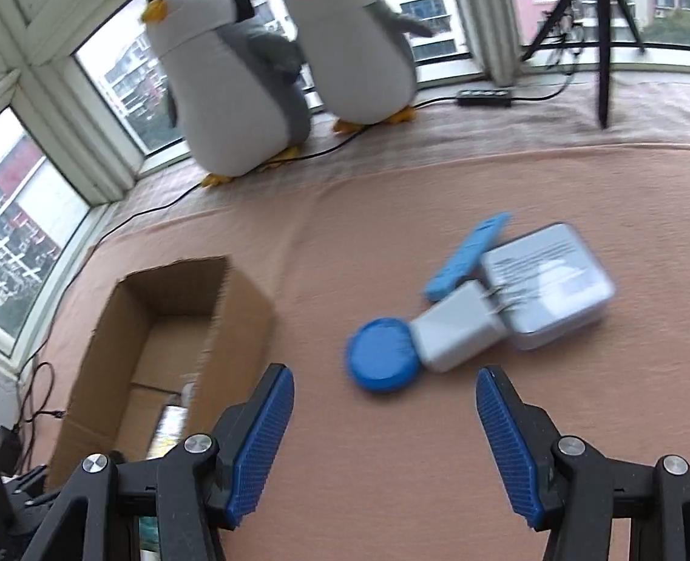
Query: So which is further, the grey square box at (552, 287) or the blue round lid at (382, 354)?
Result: the blue round lid
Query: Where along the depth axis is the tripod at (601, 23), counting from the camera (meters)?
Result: 0.233m
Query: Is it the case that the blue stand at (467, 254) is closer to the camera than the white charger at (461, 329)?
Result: no
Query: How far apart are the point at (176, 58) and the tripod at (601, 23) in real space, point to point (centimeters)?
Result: 45.9cm
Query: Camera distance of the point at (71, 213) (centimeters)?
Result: 61.3cm
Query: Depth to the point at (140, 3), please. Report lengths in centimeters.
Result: 40.7cm
